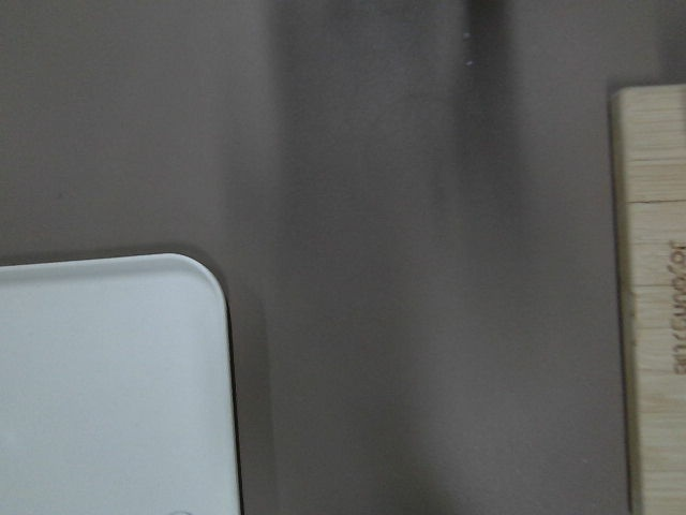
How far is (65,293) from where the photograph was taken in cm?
32.0

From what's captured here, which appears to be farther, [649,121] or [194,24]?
[194,24]

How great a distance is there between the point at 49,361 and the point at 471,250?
27.7 centimetres

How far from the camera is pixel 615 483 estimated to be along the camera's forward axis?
27.8cm

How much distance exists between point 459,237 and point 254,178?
129 millimetres

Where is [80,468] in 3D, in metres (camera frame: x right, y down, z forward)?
(-0.170, 0.137, 0.318)

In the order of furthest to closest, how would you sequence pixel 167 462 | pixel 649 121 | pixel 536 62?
pixel 167 462
pixel 536 62
pixel 649 121

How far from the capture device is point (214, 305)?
308 mm

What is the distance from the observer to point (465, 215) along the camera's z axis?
29.1 centimetres

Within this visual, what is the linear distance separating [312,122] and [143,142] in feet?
0.360

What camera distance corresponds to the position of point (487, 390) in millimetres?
288

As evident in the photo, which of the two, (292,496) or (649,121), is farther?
(292,496)

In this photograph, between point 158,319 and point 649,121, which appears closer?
point 649,121

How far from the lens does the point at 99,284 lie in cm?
31.8

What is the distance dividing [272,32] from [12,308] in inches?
9.66

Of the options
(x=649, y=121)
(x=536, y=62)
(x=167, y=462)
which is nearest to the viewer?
(x=649, y=121)

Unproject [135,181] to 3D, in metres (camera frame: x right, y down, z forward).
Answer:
(-0.133, -0.047, 0.316)

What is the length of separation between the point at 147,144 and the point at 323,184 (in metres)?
0.116

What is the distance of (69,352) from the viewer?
0.320 m

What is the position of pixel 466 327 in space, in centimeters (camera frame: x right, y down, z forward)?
(7.2, 4.2, 29.0)

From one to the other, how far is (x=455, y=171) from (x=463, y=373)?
119mm

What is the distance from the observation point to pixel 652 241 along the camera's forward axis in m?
0.264

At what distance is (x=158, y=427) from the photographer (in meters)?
0.312
